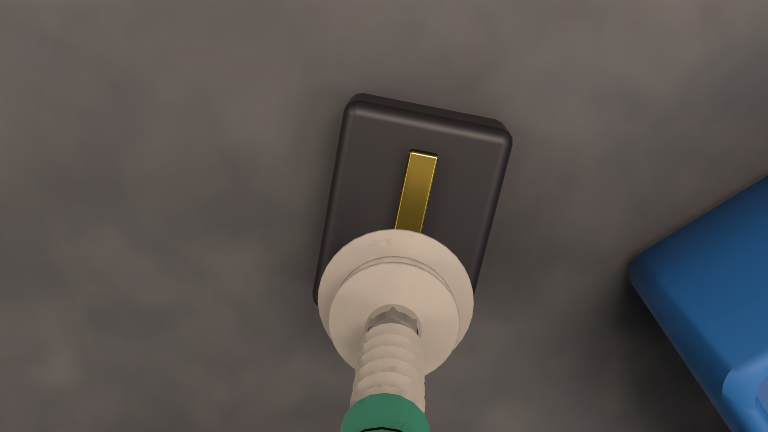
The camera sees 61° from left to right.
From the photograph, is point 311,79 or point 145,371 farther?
point 145,371

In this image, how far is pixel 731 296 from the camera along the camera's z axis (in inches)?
7.96

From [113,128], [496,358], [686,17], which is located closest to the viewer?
[686,17]

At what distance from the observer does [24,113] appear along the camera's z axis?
0.256 meters

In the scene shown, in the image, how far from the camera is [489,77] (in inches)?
9.59

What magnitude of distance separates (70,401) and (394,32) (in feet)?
0.711

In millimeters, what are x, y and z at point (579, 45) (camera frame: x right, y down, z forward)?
(71, -62, 239)

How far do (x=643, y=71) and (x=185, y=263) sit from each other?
195 mm

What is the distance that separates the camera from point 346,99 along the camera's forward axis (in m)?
0.248

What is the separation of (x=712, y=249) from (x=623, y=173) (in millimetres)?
43

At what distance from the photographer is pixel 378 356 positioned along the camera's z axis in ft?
0.484

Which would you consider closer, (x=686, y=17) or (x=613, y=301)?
(x=686, y=17)

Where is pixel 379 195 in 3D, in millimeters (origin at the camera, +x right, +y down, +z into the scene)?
(-2, -7, 230)

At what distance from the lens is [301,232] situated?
26.6 centimetres

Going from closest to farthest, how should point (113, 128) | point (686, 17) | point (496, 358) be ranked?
point (686, 17) → point (113, 128) → point (496, 358)

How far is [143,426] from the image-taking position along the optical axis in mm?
298

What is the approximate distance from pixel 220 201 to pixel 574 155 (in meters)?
0.140

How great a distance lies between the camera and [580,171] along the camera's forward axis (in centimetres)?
25.3

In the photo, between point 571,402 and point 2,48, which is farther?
point 571,402

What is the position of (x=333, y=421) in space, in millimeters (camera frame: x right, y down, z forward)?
(-23, 92, 292)

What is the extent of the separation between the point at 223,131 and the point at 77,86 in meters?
0.058

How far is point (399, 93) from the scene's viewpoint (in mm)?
247

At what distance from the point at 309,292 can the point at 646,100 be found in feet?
0.499
